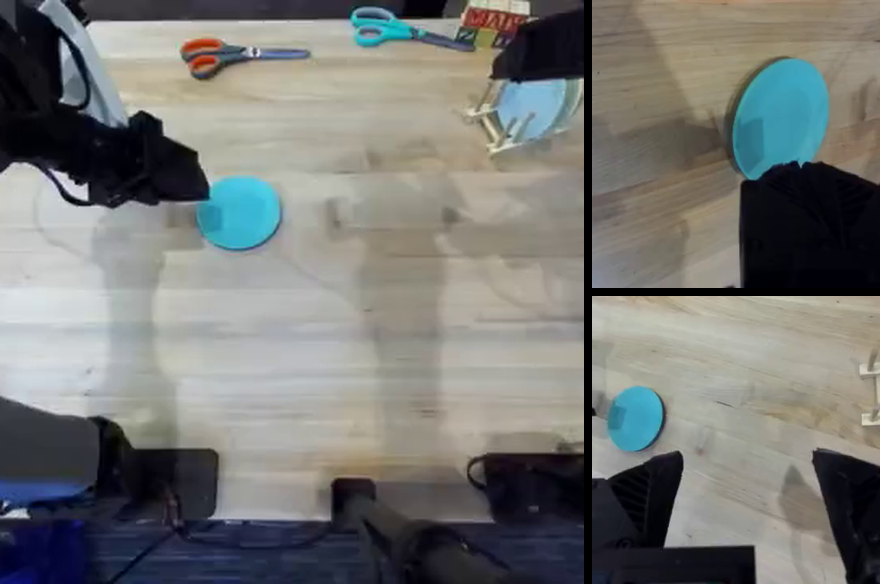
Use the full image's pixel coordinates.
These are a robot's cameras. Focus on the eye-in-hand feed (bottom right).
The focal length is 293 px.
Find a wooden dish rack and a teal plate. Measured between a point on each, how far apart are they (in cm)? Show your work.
Wooden dish rack: pixel (879, 396), depth ≈ 38.3 cm
Teal plate: pixel (634, 417), depth ≈ 51.1 cm
Gap across the image ≈ 37.0 cm
Depth gap = 51.1 - 38.3 = 12.8 cm
Distance = √(gap across the image² + depth gap²) = √(37.0² + 12.8²) = 39.2 cm
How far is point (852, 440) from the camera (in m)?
0.394
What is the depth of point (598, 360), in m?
0.565
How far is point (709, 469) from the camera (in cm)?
45.5
